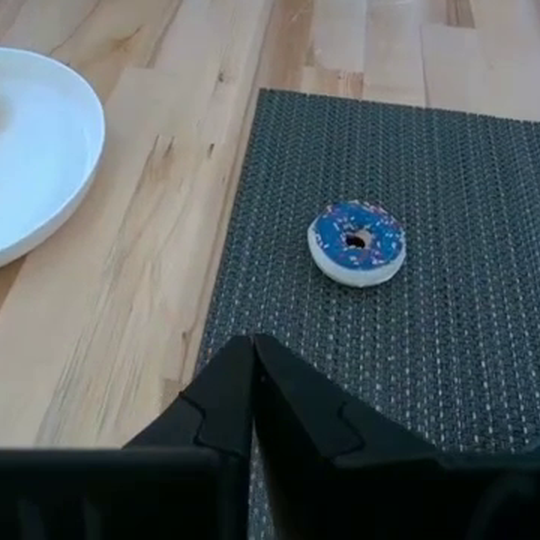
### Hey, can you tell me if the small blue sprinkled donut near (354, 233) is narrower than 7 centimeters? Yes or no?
Yes

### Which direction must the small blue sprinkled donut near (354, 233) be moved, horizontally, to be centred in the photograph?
left

